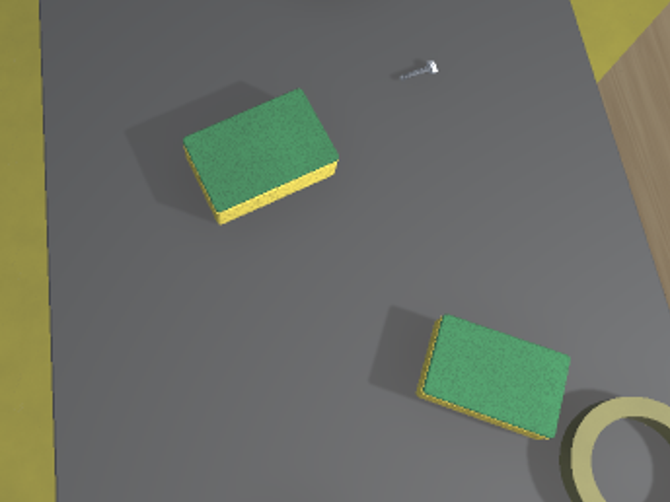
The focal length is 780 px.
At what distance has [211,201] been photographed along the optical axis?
63.9cm

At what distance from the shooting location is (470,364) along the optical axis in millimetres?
631

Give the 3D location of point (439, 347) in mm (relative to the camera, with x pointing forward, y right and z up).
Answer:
(632, 76, -72)

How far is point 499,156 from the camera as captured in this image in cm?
71.6

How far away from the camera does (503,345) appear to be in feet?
2.094

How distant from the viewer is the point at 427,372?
629mm

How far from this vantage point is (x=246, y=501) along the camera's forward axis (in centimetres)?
61.8

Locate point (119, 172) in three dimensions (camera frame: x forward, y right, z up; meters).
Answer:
(0.675, -0.192, 0.070)

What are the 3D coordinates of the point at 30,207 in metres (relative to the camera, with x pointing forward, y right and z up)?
(1.357, -0.553, 0.078)

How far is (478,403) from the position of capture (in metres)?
0.624

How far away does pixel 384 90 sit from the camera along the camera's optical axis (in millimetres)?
722

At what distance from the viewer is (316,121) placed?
664mm
